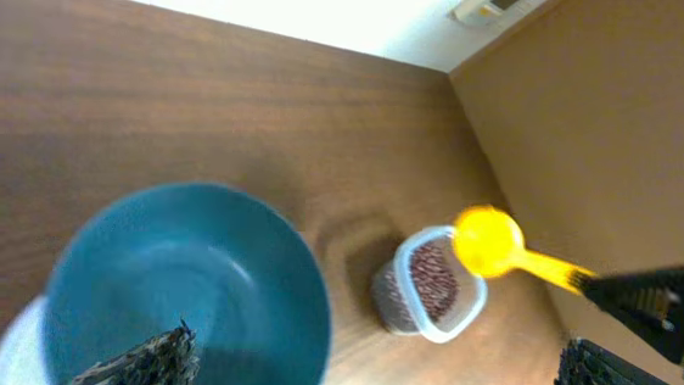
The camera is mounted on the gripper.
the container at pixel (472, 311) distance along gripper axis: 32.3cm.
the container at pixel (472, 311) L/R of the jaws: Right.
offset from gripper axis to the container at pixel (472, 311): 11.1cm to the right, then 25.1cm down.
